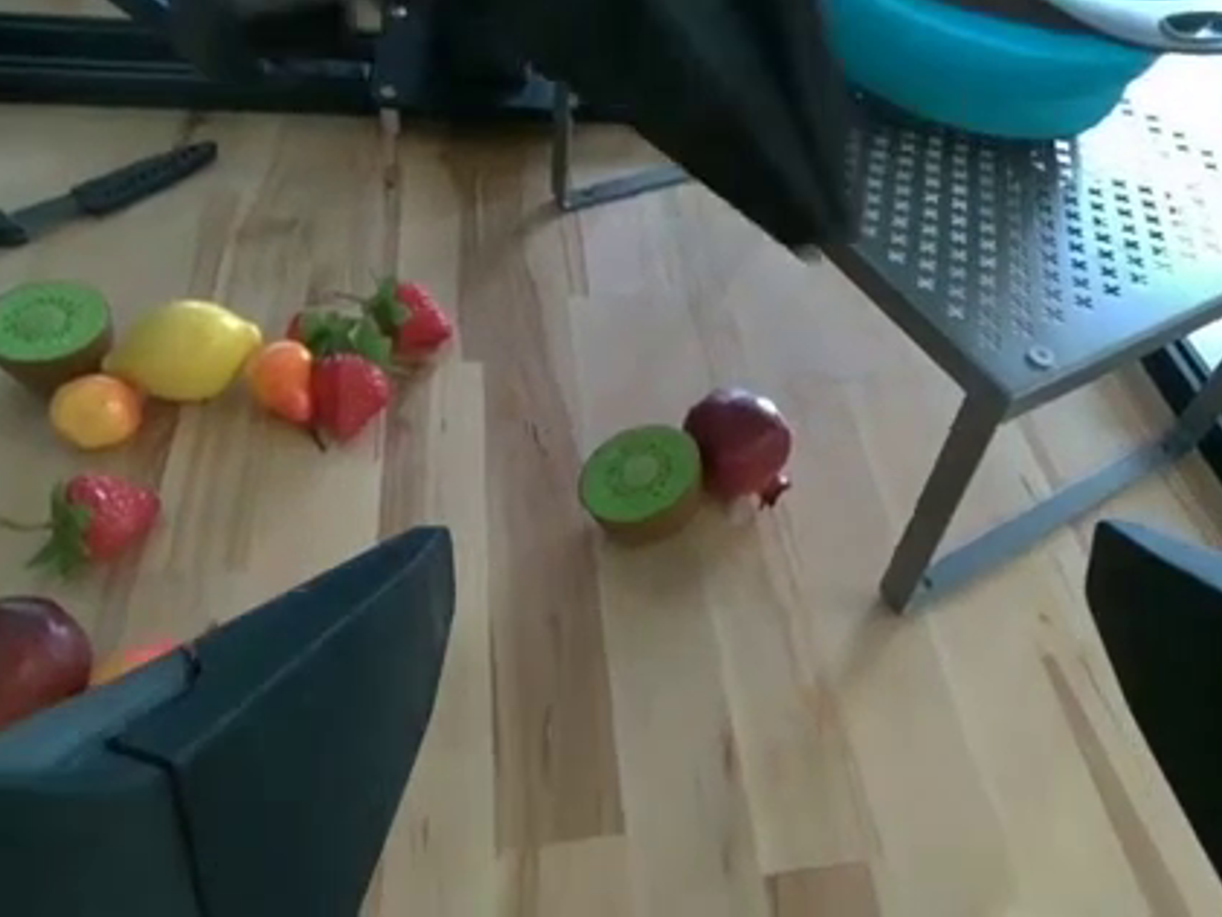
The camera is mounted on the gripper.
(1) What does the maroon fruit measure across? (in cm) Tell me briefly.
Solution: Side to side, the width of the maroon fruit is about 3.9 cm.
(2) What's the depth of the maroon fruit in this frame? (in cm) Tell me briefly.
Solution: Seen from the camera, the maroon fruit lies at a depth of 39.6 cm.
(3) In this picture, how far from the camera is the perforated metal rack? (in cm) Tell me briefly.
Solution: The perforated metal rack appears at a camera distance of 36.5 cm.
